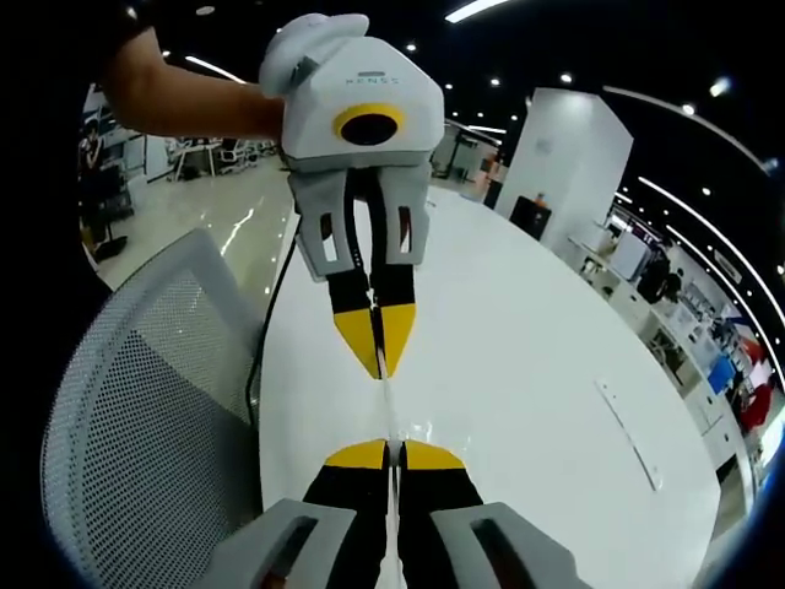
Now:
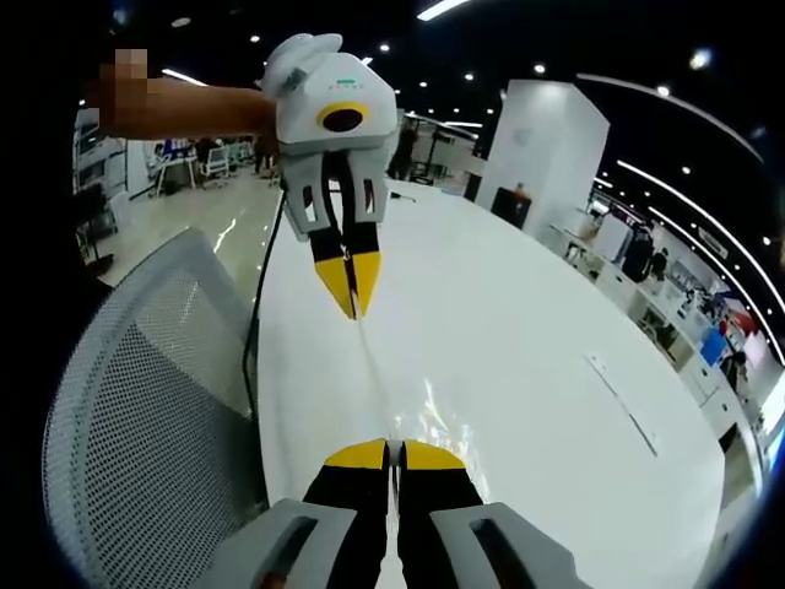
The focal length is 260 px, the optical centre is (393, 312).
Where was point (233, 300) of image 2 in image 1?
[239, 304]
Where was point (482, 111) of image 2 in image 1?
[507, 117]
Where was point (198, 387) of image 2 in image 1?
[199, 392]
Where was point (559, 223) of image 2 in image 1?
[578, 237]
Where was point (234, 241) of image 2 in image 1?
[249, 233]
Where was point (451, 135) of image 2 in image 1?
[474, 139]
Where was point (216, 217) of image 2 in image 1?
[233, 206]
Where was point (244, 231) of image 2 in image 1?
[260, 223]
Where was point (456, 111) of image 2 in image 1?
[480, 115]
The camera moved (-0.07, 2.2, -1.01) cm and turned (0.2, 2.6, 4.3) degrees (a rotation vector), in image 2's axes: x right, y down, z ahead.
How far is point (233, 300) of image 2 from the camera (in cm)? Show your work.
Match in image 1: (239, 304)
Lens distortion: too large to triangulate
Depth ~ 32.9 cm
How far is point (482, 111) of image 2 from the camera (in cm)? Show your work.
Match in image 1: (507, 117)
Lens distortion: too large to triangulate
Depth ~ 388.9 cm
